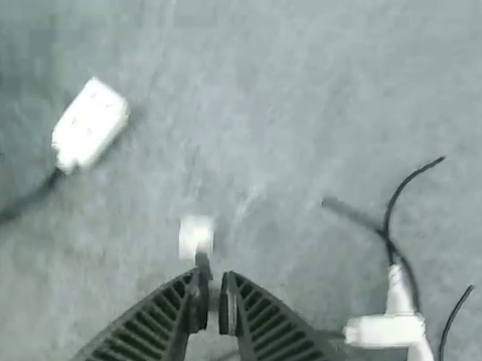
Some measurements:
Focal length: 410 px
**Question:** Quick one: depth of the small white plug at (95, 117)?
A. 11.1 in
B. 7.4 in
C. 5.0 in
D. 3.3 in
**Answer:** A

